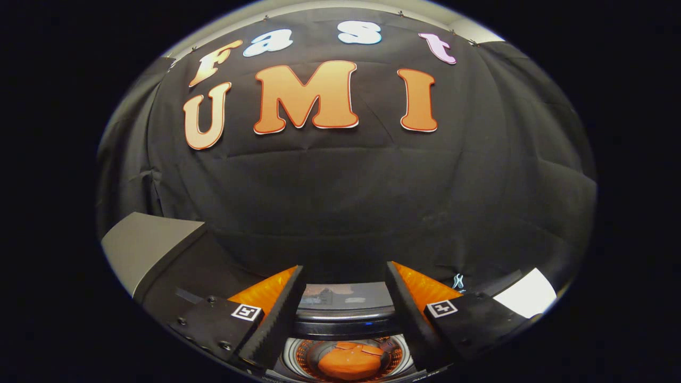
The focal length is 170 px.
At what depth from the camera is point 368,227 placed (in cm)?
69.9

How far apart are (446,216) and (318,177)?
0.624 meters

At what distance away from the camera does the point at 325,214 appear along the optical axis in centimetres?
66.3

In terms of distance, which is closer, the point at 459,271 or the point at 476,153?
the point at 476,153

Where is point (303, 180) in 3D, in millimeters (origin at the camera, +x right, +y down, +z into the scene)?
(-152, -59, 610)

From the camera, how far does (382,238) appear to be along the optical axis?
0.726 m

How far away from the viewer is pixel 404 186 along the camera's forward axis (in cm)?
64.6

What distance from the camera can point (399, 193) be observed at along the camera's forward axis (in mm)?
656

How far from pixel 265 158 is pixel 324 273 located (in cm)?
67.6

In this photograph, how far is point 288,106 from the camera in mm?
506

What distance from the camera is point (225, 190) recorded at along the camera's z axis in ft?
1.973

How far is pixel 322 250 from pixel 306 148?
1.636 ft

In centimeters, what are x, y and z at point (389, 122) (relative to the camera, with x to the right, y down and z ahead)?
(16.0, -29.9, 55.4)

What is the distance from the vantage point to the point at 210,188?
594 mm

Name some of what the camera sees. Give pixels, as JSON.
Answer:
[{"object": "washing machine", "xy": [346, 319]}]

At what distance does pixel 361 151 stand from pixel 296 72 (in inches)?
17.59

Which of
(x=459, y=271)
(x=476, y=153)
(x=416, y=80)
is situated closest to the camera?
(x=416, y=80)

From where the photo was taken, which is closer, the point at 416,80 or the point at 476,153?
the point at 416,80
